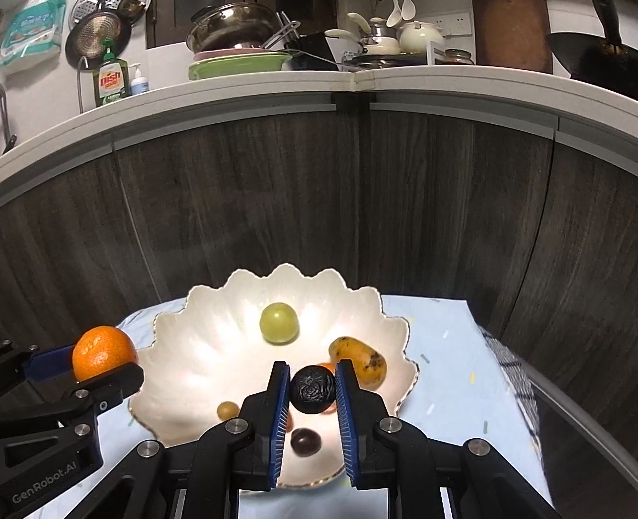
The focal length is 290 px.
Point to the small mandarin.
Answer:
(326, 365)

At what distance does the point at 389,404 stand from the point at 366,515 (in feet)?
0.335

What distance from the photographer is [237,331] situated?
0.354 m

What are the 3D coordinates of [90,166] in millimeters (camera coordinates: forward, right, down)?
(329, -341, -153)

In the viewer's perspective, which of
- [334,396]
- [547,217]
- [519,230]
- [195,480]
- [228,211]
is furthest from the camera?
[228,211]

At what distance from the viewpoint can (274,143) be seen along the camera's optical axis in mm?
479

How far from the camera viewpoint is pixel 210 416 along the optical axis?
254 mm

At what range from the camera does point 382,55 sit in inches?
32.73

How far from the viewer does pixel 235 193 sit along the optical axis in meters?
0.481

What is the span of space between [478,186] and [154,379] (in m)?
0.461

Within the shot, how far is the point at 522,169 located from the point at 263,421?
37.7 cm

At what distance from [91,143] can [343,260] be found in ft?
1.837

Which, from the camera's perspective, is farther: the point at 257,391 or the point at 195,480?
the point at 257,391

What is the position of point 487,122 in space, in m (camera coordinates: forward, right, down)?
(0.308, 0.218, -0.184)

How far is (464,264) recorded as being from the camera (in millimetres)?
418

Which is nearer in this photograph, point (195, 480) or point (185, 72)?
point (195, 480)

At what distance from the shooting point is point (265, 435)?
6.8 cm

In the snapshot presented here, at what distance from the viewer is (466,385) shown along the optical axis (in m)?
0.273

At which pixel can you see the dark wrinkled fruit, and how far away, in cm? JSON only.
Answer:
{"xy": [313, 389], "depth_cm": 10.3}
